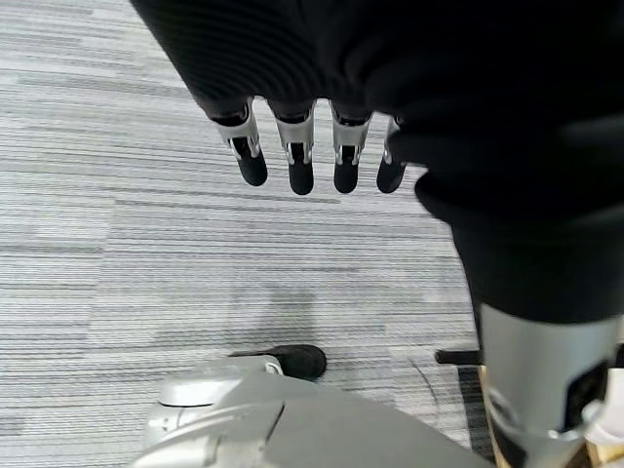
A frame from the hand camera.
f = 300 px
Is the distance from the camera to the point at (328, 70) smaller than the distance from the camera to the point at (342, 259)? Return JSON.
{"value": true}

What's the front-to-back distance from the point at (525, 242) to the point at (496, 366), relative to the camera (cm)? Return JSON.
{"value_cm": 2.0}

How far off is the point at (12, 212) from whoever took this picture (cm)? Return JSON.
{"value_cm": 55.8}

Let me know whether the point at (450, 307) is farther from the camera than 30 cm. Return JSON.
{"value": true}

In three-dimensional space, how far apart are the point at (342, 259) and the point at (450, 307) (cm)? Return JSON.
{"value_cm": 24.5}

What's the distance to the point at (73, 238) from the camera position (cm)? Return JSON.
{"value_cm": 55.9}

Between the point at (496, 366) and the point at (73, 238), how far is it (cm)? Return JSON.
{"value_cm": 69.0}

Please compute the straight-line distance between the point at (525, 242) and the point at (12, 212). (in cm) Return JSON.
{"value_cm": 78.5}

